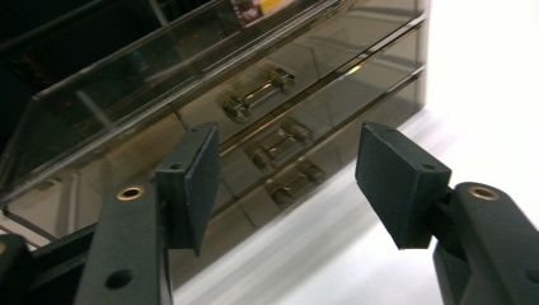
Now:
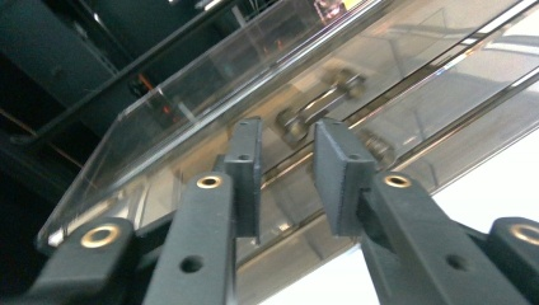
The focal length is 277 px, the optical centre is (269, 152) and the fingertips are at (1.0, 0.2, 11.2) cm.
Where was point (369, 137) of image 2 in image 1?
[294, 124]
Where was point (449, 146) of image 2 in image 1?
[349, 133]
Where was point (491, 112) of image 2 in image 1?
[375, 110]
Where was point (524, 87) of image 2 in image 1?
[394, 92]
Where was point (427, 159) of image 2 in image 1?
[334, 143]
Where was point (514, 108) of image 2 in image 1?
[388, 108]
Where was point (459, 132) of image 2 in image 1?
[355, 123]
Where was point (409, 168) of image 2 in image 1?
[321, 150]
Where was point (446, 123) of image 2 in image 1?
[347, 116]
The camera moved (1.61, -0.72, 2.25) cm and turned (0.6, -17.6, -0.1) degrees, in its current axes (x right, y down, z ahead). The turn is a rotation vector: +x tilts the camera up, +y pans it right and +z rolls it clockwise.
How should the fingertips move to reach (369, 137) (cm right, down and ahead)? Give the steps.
In image 1: (294, 124)
Lens distortion: small
With the camera's turn undone = (294, 124) rotated by (-0.6, 17.6, 0.1) degrees = (385, 125)
Disparity in x = 385 - 369 = 16 px
Pixels from centre = 385 - 269 = 116 px
Depth = (focal length * move right - pixels from centre * move ahead) / disparity = (277 * 1.61 - 116 * 2.25) / 16 = (445.97 - 261) / 16 = 184.97 / 16 = 11.6 cm
Right of the camera = (x - centre x) * depth / focal length = (369 - 269) * 11.6 / 277 = 4.2 cm
Down from the camera = (y - centre y) * depth / focal length = (137 - 152) * 11.6 / 277 = -0.6 cm
Offset = (right, down, depth) - fingertips = (4.2, -0.6, 11.6) - (1.0, 0.2, 11.2) = (3.2, -0.8, 0.4) cm
Between the fingers? maybe
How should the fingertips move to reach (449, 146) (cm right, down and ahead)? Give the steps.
In image 1: (349, 133)
Lens distortion: small, but the shift is too small to rely on once the turn is undone
Estimated depth ≈ 13.3 cm
Right of the camera = (x - centre x) * depth / focal length = (449 - 269) * 13.3 / 277 = 8.6 cm
Down from the camera = (y - centre y) * depth / focal length = (146 - 152) * 13.3 / 277 = -0.3 cm
Offset = (right, down, depth) - fingertips = (8.6, -0.3, 13.3) - (1.0, 0.2, 11.2) = (7.6, -0.5, 2.1) cm
Between the fingers? no
